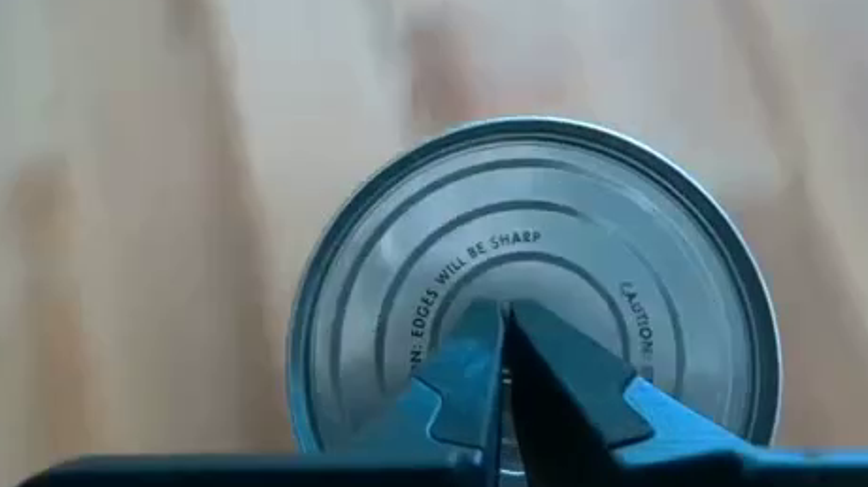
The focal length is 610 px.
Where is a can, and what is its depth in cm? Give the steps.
Pixel: (531, 208)
Edge pixels: (301, 285), (761, 278)
Apparent span = √((761 - 301)² + (285 - 278)²) = 460 px
Physical span ≈ 8.3 cm
Distance = focal length · physical span / apparent span = 610 · 8.3 / 460 = 11.0 cm
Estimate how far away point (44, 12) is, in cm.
14.6
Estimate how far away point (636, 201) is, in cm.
11.0
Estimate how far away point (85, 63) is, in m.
0.14
